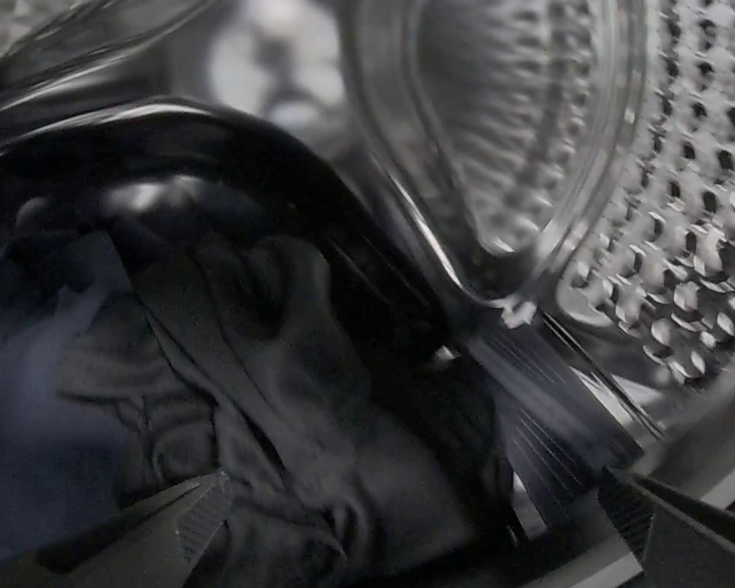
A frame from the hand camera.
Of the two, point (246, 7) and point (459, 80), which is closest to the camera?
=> point (246, 7)
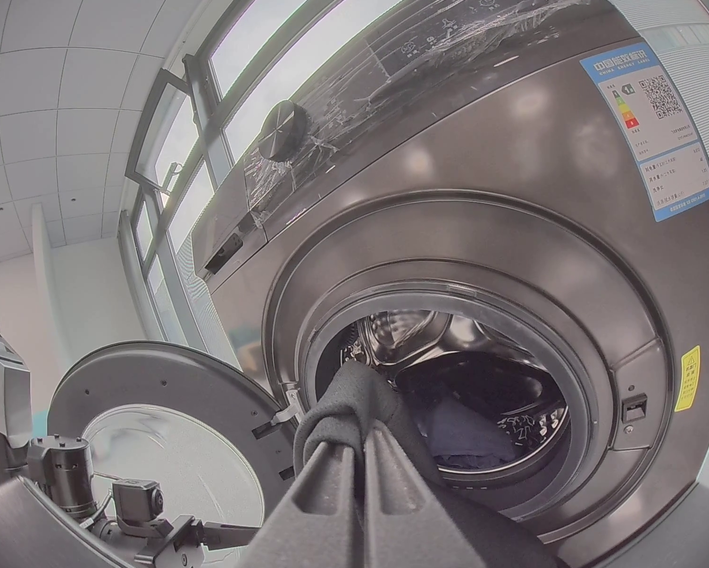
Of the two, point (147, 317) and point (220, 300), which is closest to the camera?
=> point (220, 300)
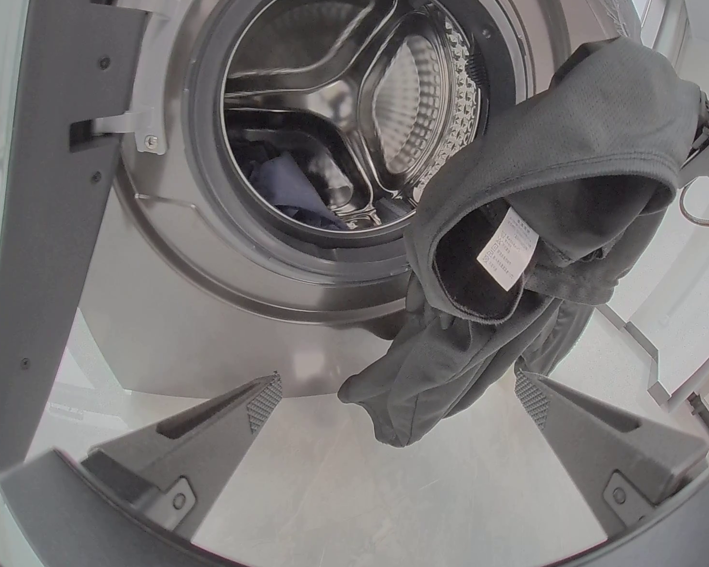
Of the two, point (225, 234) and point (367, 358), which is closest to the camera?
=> point (225, 234)
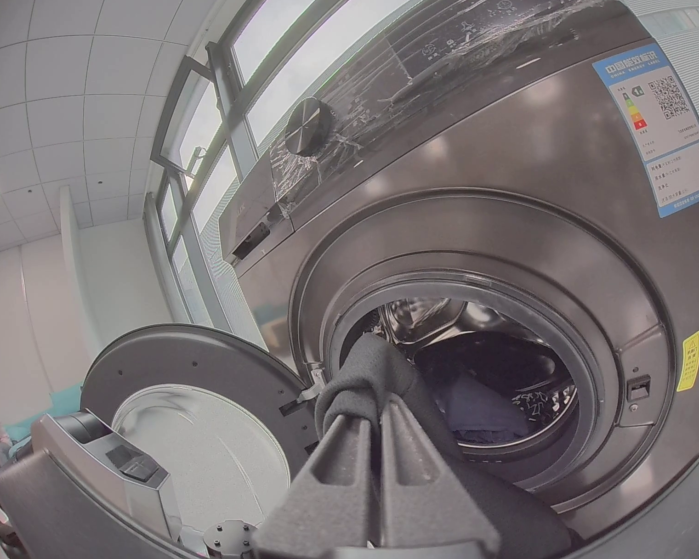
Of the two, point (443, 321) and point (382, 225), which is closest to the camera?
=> point (382, 225)
